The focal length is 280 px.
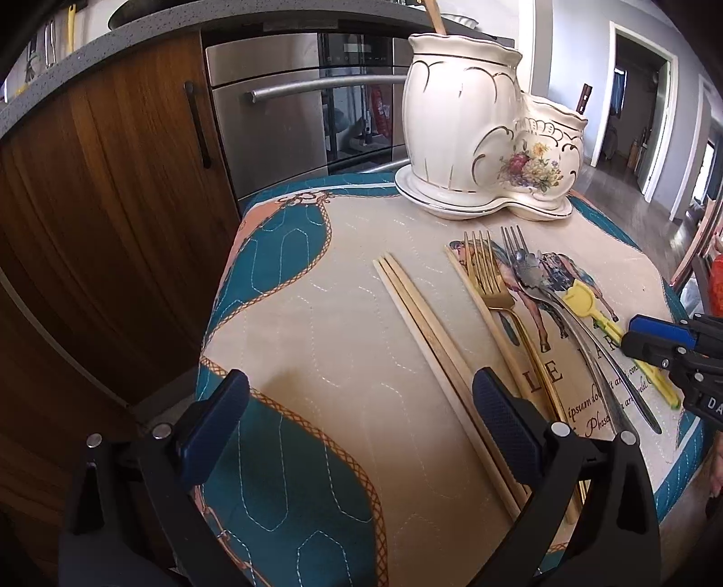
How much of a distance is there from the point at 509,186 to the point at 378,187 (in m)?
0.125

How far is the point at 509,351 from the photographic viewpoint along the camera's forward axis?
0.135 m

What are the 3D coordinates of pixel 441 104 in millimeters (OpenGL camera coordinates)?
(54, 125, -144)

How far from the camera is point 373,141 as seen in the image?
56.7 cm

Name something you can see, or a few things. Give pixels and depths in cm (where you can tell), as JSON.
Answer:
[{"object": "steel oven", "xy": [289, 116], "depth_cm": 41.1}, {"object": "gold fork", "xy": [492, 289], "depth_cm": 16.7}, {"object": "doorway", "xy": [641, 112]}]

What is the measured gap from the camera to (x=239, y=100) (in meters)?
0.333

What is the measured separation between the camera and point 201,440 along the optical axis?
0.220ft

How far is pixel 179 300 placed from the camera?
0.467 meters

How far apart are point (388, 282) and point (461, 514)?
0.446 ft

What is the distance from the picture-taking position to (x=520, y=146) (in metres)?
0.161

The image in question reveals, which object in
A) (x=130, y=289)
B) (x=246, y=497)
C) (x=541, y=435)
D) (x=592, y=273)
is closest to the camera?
(x=541, y=435)

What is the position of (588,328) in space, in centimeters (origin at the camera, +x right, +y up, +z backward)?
(15.6, -2.2, -14.0)

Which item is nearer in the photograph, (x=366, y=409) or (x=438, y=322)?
(x=366, y=409)

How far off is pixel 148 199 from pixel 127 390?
1.482ft

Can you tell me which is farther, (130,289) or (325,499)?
(130,289)

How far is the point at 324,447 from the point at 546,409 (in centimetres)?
11.1

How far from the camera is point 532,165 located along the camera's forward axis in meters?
0.173

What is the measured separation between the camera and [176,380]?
0.562 metres
